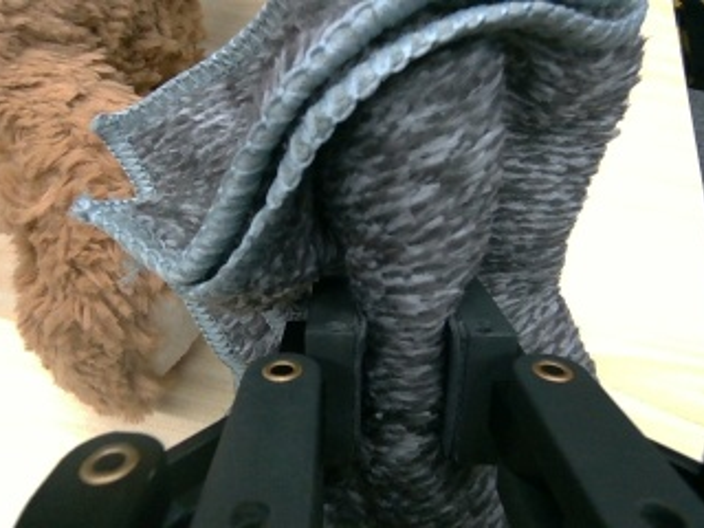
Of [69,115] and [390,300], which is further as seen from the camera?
[69,115]

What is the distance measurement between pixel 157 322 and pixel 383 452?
0.269 feet

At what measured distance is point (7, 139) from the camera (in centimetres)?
14.6

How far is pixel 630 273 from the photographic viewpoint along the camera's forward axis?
19.6cm

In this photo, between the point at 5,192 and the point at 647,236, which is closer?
the point at 5,192

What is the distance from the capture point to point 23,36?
0.512 ft

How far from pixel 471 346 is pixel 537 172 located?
0.113ft

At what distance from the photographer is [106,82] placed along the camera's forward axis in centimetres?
16.0

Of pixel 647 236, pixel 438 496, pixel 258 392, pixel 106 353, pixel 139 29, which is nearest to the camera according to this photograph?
pixel 258 392

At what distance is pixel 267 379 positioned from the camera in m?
0.068

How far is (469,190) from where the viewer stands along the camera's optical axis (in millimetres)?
73

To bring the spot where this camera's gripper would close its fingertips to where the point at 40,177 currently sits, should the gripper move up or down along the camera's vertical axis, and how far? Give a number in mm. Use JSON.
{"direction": "up", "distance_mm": 32}

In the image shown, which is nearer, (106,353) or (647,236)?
(106,353)

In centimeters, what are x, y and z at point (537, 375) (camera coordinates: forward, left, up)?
(7.0, -2.7, -1.6)

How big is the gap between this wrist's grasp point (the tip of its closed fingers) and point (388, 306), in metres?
0.033

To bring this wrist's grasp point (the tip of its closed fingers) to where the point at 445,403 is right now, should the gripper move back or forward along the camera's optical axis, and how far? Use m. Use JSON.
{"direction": "back", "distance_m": 0.029}

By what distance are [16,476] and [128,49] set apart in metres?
0.156

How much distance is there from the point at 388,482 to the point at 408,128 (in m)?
0.062

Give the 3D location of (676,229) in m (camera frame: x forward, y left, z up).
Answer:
(0.207, -0.141, 0.015)

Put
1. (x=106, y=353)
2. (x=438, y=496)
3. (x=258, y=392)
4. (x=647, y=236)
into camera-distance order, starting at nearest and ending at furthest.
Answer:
(x=258, y=392)
(x=438, y=496)
(x=106, y=353)
(x=647, y=236)

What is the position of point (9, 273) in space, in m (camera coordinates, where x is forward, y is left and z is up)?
(0.180, 0.130, -0.004)

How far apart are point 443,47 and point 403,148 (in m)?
0.014

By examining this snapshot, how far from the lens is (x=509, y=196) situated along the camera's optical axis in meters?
0.088

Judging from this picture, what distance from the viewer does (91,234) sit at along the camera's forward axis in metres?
0.127

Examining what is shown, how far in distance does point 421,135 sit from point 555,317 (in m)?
0.059

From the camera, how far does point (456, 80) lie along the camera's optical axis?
0.066m

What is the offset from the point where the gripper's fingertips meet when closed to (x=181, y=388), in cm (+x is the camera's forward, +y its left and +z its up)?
(5.3, 6.7, -3.7)
